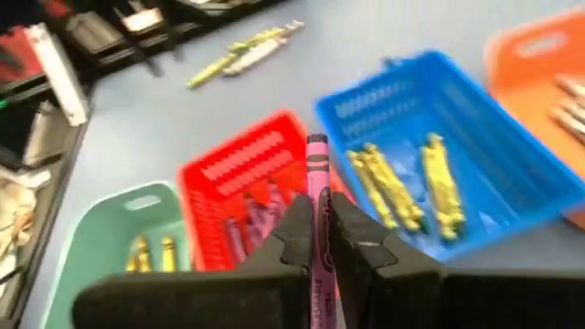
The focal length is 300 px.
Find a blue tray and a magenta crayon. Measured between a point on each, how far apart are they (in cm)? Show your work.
Blue tray: pixel (419, 100), depth ≈ 27.4 cm
Magenta crayon: pixel (232, 228), depth ≈ 25.4 cm
Offset in the image plane ≈ 20.3 cm
Depth offset = 27.4 − 25.4 = 2.0 cm
Distance = √(offset in the image plane² + depth offset²) = √(20.3² + 2.0²) = 20.4 cm
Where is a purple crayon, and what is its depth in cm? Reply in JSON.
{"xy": [322, 302], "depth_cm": 8.5}
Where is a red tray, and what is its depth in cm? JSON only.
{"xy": [260, 155], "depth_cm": 26.4}
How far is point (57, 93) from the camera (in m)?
0.48
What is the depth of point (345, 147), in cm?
27.6
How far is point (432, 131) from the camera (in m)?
0.26
